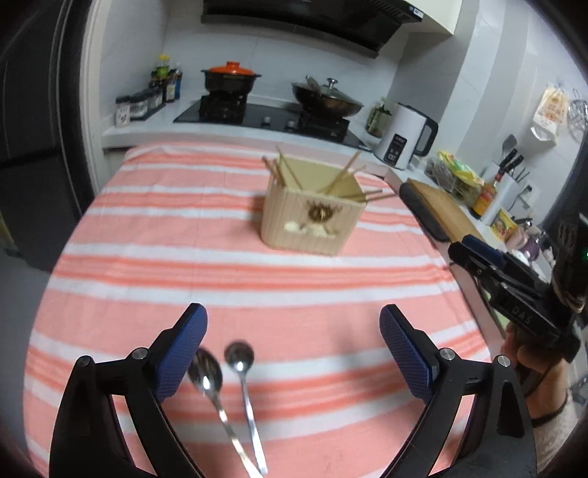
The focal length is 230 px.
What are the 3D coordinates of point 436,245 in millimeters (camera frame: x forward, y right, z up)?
(532, 396, -6)

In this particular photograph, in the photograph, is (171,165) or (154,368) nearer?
(154,368)

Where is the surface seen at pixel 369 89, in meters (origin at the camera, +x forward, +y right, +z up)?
(1.019, 0.440, 0.870)

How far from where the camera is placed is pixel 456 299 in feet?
1.35

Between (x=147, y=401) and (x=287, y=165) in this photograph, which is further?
(x=287, y=165)

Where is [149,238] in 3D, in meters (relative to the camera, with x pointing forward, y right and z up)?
(0.342, -0.250, 0.008)

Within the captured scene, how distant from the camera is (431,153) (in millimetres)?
821

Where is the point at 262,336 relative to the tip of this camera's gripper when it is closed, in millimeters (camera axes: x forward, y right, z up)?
(155, -38, -90)

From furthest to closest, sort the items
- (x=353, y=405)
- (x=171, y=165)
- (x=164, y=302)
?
(x=171, y=165) > (x=164, y=302) > (x=353, y=405)

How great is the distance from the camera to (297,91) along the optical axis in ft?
2.50

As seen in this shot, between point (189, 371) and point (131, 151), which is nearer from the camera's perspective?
point (189, 371)

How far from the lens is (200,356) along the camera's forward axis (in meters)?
0.22

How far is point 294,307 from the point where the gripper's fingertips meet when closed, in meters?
0.21

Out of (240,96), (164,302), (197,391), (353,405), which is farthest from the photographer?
(240,96)

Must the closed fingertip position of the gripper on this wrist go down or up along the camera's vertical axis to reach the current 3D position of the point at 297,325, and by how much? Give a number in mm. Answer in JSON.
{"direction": "down", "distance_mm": 82}

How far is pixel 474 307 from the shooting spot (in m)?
0.38

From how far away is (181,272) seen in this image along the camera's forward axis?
0.32 m

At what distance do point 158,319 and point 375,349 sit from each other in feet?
1.05

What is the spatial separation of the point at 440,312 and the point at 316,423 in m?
0.34

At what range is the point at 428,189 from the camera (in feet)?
2.13

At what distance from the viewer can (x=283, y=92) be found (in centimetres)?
100.9

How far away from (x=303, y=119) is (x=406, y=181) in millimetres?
521

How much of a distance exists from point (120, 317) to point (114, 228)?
18.9 cm

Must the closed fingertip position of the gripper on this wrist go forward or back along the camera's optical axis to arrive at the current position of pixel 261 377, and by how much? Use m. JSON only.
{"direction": "forward", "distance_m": 0.113}

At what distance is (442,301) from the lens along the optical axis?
0.41 meters

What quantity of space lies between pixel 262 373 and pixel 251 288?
128 mm

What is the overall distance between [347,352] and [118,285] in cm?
35.7
